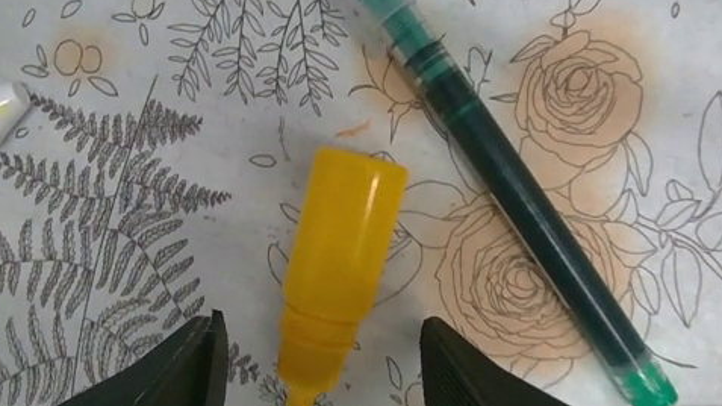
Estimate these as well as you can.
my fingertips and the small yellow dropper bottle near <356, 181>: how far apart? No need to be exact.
0.04 metres
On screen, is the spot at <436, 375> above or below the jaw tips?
below
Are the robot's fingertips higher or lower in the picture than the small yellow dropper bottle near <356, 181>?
lower
